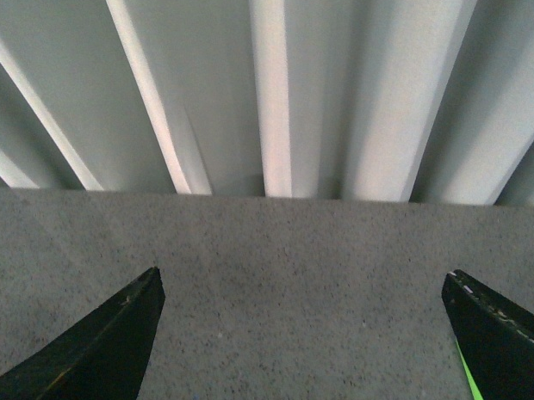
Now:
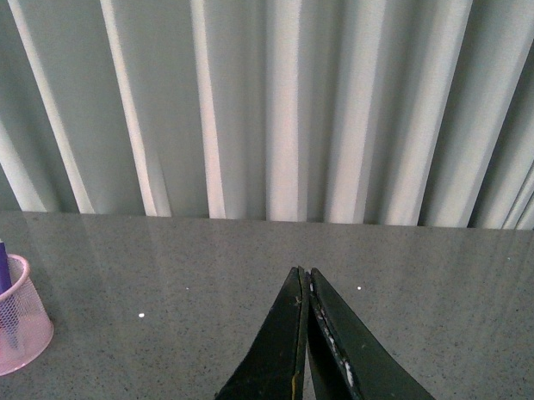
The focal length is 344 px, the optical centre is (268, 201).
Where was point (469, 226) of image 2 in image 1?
out of view
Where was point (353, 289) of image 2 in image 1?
hidden
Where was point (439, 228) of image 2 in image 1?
out of view
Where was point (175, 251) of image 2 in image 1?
[226, 264]
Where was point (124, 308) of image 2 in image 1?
[167, 385]
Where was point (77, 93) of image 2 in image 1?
[32, 12]
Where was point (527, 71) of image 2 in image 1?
out of view
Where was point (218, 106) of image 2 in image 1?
[292, 29]
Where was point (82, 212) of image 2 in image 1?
[87, 188]
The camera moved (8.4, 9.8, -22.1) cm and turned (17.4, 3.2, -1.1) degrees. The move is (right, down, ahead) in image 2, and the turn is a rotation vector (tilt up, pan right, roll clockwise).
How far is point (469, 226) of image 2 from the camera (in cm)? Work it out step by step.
Match in image 1: out of view, so can't triangulate
Estimated depth: about 65.1 cm
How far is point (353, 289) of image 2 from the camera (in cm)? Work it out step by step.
Match in image 1: hidden, so can't triangulate
Estimated depth: about 48.1 cm
